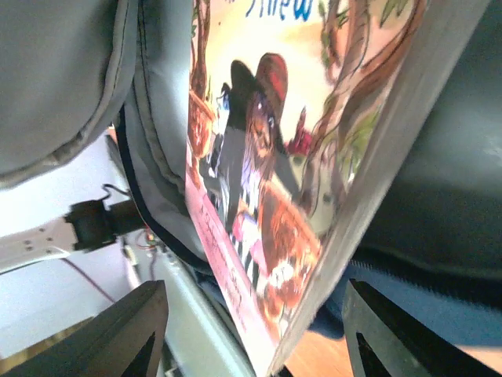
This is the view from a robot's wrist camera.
Which gripper-frame move puts the fingers right at the cover @ [292, 76]? Reply in plain English.
Should be 10 mm to the right, 62 mm up and 23 mm forward.
